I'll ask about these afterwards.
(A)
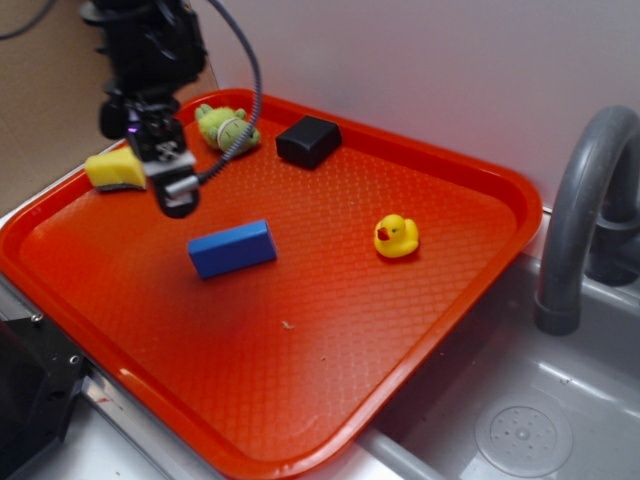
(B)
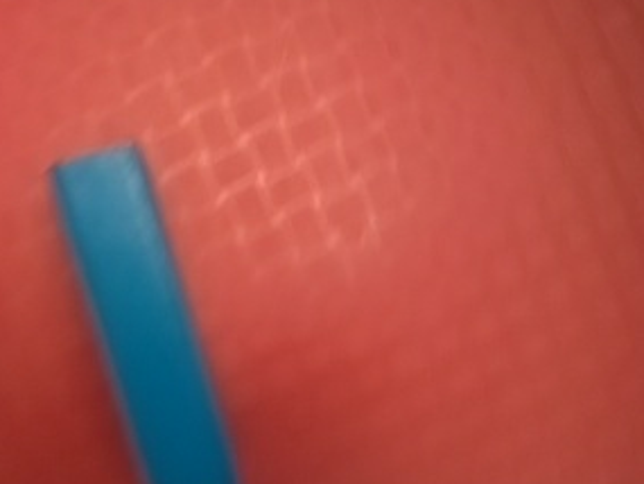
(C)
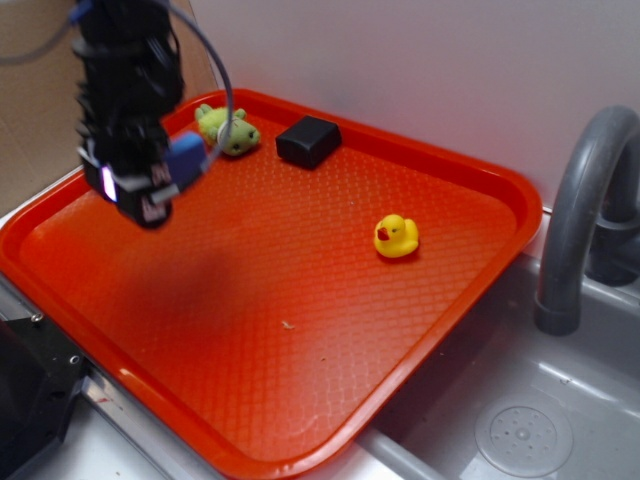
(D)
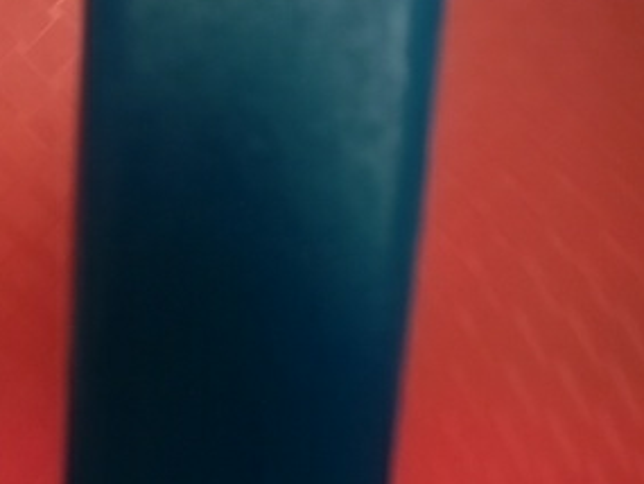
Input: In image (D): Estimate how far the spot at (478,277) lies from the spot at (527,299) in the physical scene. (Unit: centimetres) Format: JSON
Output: {"estimate_cm": 1.1}
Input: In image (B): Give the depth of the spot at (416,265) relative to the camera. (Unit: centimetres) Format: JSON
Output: {"estimate_cm": 16.4}
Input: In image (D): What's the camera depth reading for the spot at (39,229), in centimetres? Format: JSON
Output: {"estimate_cm": 12.6}
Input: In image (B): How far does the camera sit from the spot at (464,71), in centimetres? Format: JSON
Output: {"estimate_cm": 16.7}
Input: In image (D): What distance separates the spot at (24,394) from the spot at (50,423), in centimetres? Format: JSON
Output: {"estimate_cm": 0.8}
